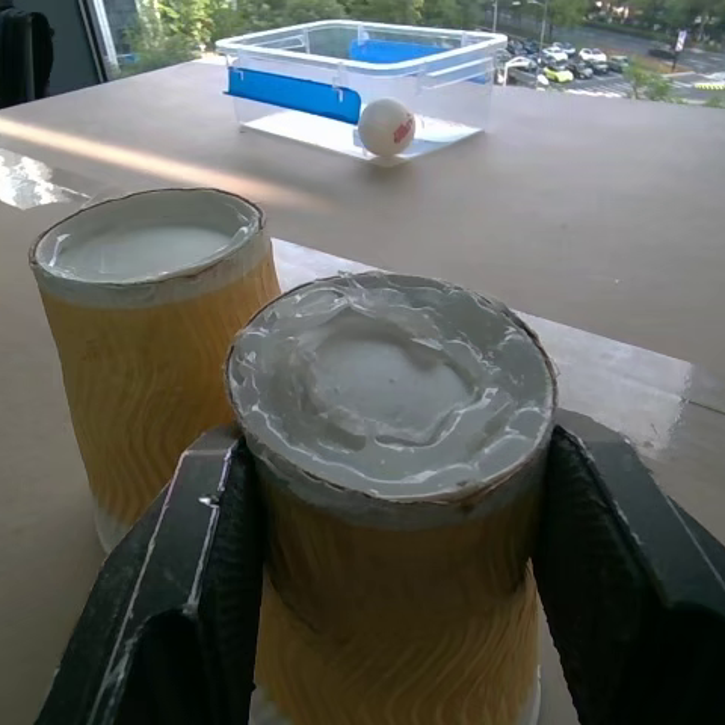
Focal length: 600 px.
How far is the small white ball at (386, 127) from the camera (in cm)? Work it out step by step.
True size ≈ 3.8 cm
Edge pixels: (386, 98), (386, 157)
Size in the image = 157 - 98 = 59 px
Depth = focal length × true size / size in the image = 600 × 3.8 / 59 = 38.6 cm
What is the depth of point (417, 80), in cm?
38.4
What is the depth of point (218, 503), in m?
0.070
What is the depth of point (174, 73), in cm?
74.5
